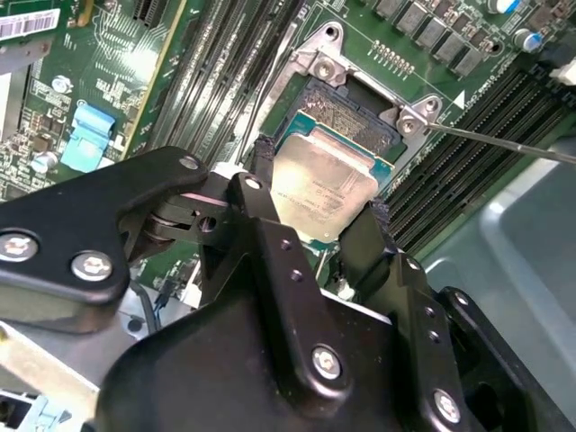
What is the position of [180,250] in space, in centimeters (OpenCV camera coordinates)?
(-6.5, 2.2, 21.8)

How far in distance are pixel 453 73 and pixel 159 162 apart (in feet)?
0.426

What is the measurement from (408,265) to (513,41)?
106mm

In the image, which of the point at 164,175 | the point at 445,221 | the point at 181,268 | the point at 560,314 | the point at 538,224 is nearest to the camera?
the point at 164,175

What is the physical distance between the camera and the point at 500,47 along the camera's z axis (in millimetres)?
147

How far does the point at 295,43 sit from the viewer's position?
149 mm

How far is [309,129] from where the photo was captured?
13.7cm

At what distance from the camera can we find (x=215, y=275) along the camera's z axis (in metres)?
0.100

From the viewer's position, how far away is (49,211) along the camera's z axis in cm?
6.6

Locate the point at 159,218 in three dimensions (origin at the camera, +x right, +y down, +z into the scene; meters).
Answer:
(-0.035, 0.001, 0.099)

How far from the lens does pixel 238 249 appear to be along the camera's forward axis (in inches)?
3.63

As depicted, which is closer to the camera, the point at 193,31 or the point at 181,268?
the point at 193,31

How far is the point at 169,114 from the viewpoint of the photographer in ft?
0.545

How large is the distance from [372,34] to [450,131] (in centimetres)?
5.2

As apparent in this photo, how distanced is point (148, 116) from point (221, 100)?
0.109ft

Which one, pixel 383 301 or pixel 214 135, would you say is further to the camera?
pixel 214 135

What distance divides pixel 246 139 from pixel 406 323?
0.385ft

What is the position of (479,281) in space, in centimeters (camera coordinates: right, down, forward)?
(9.5, 3.3, 17.5)

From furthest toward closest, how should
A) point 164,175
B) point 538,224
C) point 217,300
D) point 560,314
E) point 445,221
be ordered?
point 445,221 → point 538,224 → point 560,314 → point 164,175 → point 217,300

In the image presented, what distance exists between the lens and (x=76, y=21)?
136 millimetres

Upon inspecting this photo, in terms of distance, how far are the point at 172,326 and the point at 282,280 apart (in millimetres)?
23

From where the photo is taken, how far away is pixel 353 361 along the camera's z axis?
0.074m

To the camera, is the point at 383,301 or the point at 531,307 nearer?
the point at 383,301
